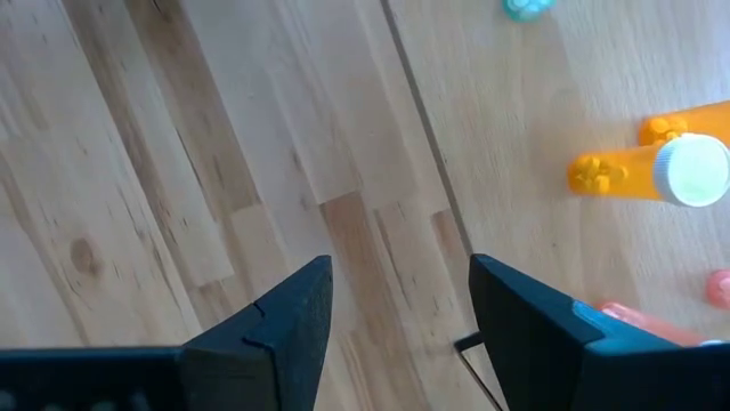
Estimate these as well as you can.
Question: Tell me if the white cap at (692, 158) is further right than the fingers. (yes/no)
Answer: Yes.

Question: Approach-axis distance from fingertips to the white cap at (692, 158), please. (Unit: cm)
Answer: 3.5 cm.

